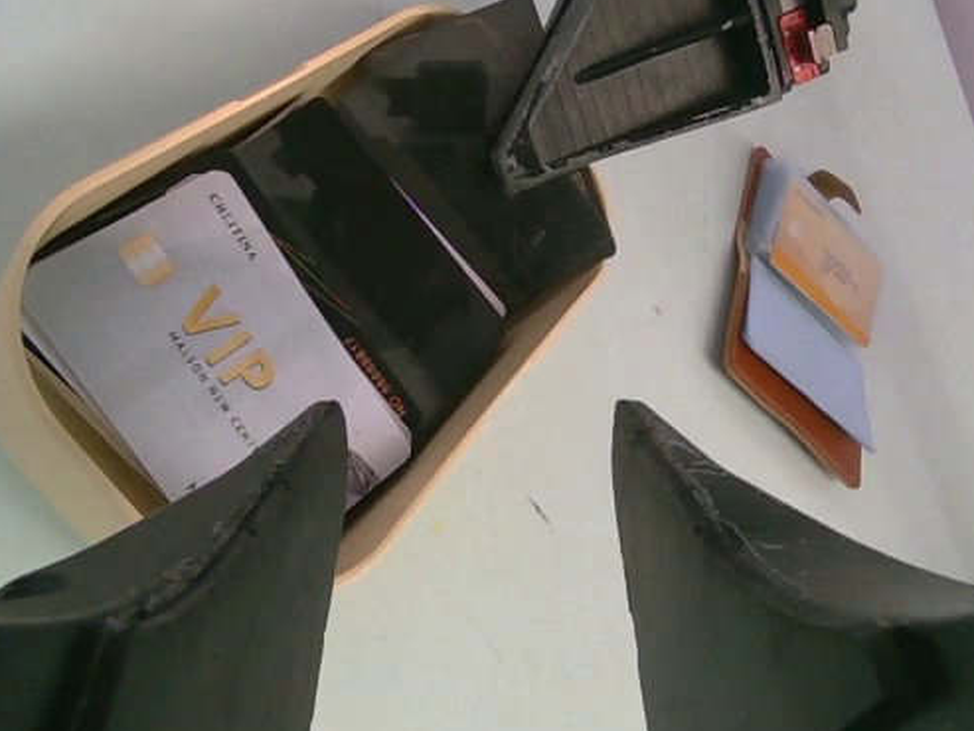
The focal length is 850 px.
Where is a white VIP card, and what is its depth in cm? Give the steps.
Location: (182, 324)
Endpoints: (121, 432), (310, 302)
Apparent size = √((310 - 121)² + (432 - 302)²) = 229 px
True size ≈ 5.3 cm
Distance from the camera = focal length · true size / apparent size = 850 · 5.3 / 229 = 19.7 cm
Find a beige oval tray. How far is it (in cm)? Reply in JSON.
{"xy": [95, 488], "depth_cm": 16.1}
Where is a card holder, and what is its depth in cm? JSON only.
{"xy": [828, 443], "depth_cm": 38.5}
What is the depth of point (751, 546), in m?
0.083
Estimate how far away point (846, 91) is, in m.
0.576
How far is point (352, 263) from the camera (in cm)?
22.6
